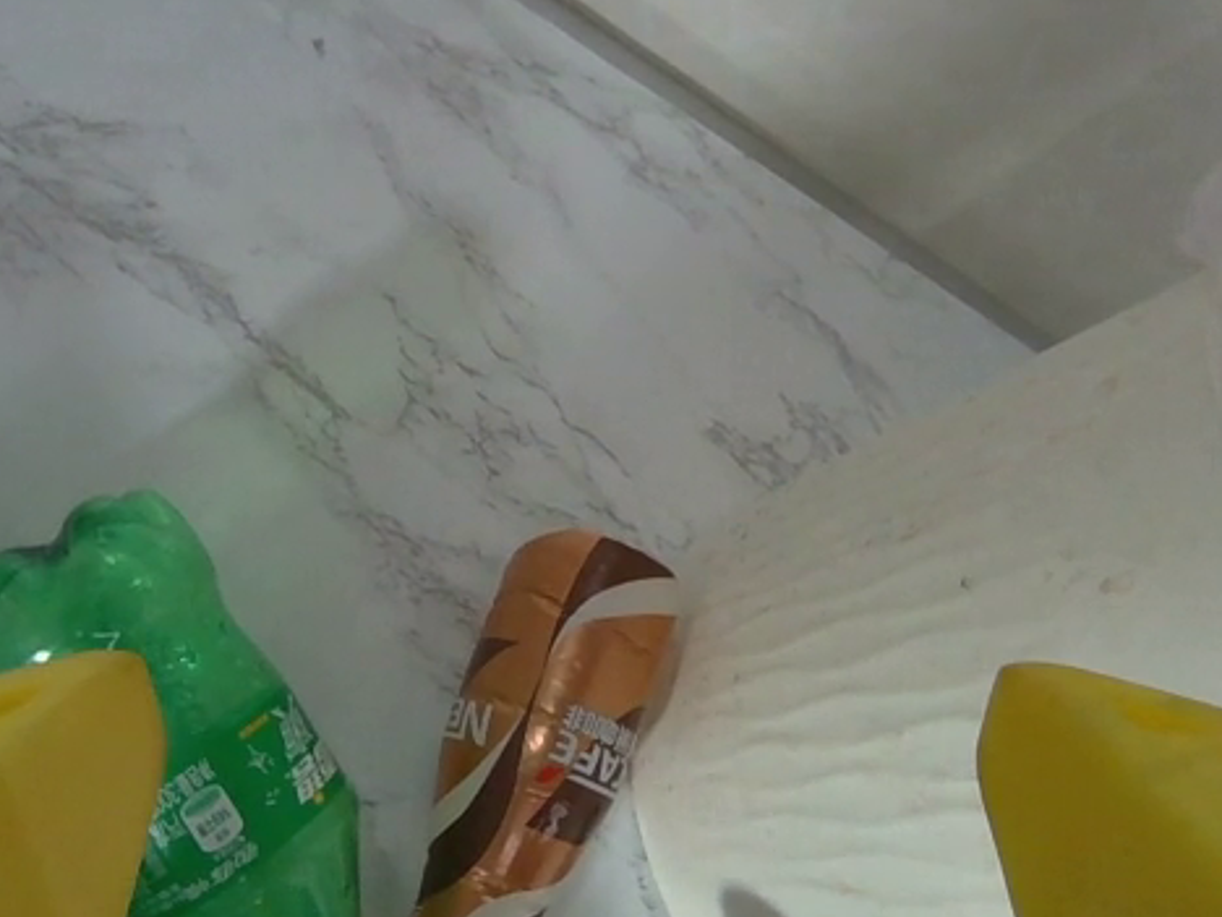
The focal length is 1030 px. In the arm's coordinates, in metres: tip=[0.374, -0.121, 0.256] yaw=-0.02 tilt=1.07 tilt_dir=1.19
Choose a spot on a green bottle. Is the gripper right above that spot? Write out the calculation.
Green bottle: at (246, 892)
Where the gripper would land: (95, 813)
Error right in the image ≈ 0.028 m
Error up in the image ≈ -0.018 m
Image right, in the arm's axes = (cos(yaw), sin(yaw)) = (cos(-0.02), sin(-0.02)) = (1.000, -0.020)
Image up, in the arm's axes = (-sin(yaw), cos(yaw)) = (0.020, 1.000)
Move = error right × image right + error up × image up = 0.028 × (1.000, -0.020) + (-0.018) × (0.020, 1.000) = (0.028, -0.019) m
New position = tip + move = (0.374, -0.121) + (0.028, -0.019) = (0.402, -0.140) m
Length of the move = √(0.028² + (-0.019)²) = 0.034 m
Lined up (within 0.02 m)? 0.034 ≥ 0.02, so no
